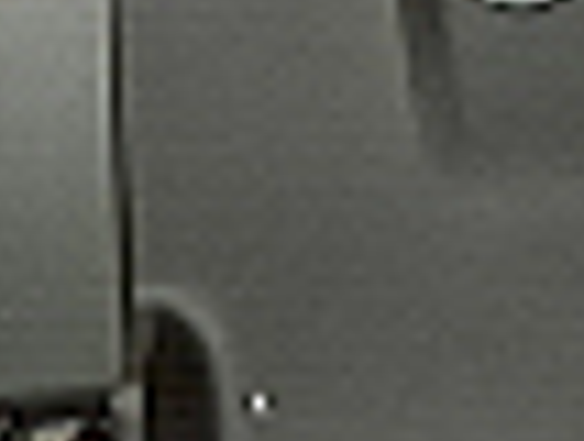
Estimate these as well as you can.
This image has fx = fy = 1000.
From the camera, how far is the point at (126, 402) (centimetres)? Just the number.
41.8

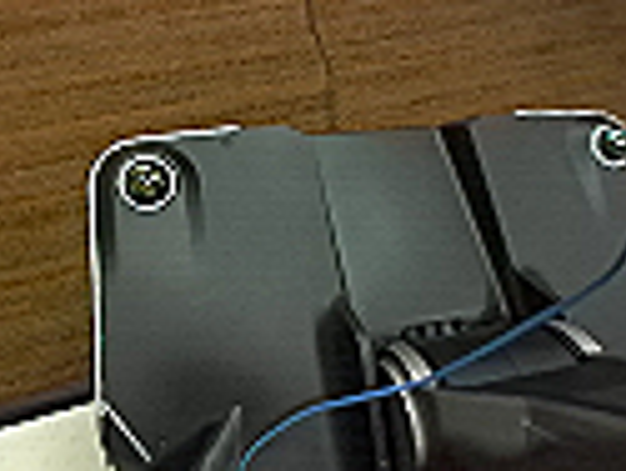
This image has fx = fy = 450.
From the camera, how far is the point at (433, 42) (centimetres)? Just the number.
86.0

